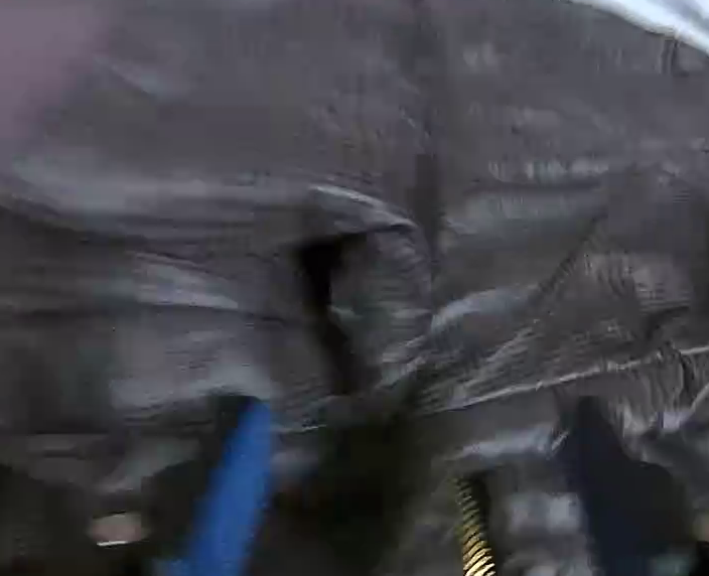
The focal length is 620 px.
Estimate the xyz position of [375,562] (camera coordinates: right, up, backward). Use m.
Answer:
(0.004, -0.074, -0.156)

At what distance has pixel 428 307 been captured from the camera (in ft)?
0.656

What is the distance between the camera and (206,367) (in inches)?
7.12

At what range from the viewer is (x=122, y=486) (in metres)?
0.156

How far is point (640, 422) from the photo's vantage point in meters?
0.196

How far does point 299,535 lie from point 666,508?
0.106 m

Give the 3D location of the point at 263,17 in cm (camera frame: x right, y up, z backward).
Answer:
(-4.5, 12.5, -26.8)

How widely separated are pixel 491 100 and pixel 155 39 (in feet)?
0.513

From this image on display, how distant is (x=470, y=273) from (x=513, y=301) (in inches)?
0.71

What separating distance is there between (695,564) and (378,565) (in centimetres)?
10.5

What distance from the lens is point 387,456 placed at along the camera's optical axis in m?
0.173

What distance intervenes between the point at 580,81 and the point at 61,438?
28.6cm

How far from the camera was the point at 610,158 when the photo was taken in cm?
26.5

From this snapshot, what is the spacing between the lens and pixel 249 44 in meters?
0.258

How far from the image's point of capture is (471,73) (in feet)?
0.921

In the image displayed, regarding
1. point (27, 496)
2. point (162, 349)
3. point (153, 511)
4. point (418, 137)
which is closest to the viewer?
point (153, 511)

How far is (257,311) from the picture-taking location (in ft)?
0.636

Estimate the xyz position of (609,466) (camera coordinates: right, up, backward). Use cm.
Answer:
(3.9, -2.9, -8.9)

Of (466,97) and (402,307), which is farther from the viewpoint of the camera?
(466,97)

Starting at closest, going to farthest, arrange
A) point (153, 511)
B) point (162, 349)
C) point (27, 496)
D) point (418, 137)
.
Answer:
point (153, 511), point (27, 496), point (162, 349), point (418, 137)

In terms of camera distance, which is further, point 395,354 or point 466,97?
point 466,97

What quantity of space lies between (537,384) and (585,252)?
66mm

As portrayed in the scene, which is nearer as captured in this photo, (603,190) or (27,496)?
(27,496)
